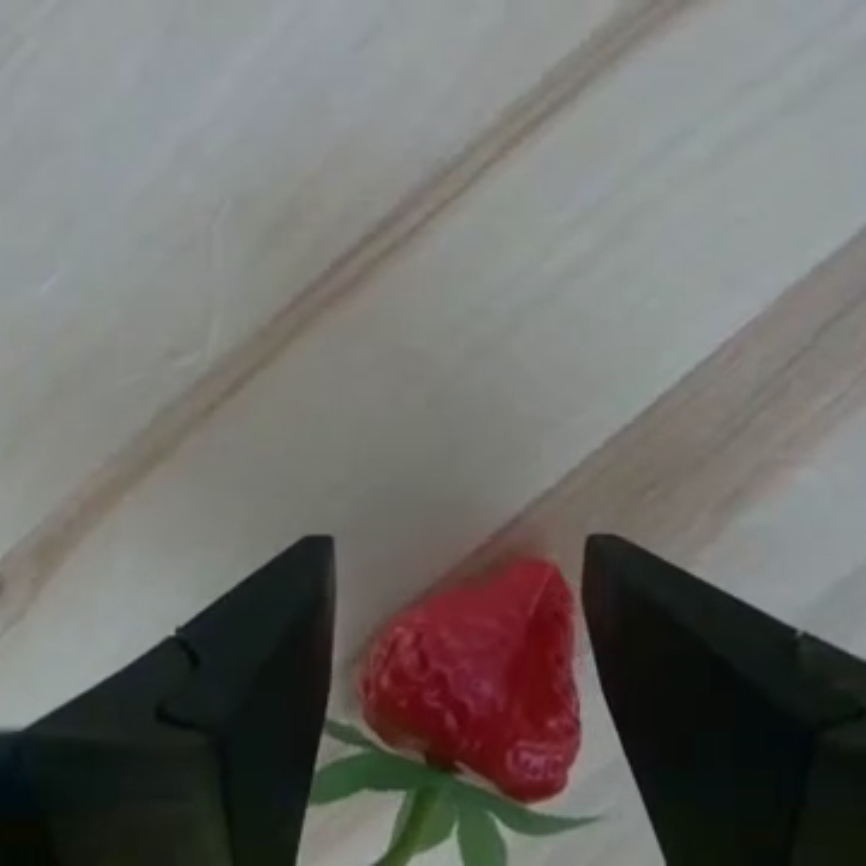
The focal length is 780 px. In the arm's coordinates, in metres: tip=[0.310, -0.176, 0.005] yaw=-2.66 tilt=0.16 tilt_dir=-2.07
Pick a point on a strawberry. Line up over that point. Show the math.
Strawberry: pixel (477, 679)
Where the gripper would land: (451, 548)
Offset right in the picture ≈ 0.000 m
Offset up in the picture ≈ -0.010 m
Picture right, in the arm's axes = (cos(yaw), sin(yaw)) = (cos(-2.66), sin(-2.66)) = (-0.886, -0.463)
Picture up, in the arm's axes = (-sin(yaw), cos(yaw)) = (0.463, -0.886)
Move = offset right * picture right + offset up * picture up = 0.000 * (-0.886, -0.463) + (-0.010) * (0.463, -0.886) = (-0.005, 0.009) m
New position = tip + move = (0.310, -0.176) + (-0.005, 0.009) = (0.305, -0.167) m
Distance to move = sqrt((-0.005)^2 + 0.009^2) = 0.010 m
Already lined up (within 0.02 m)? 0.010 < 0.02, so yes
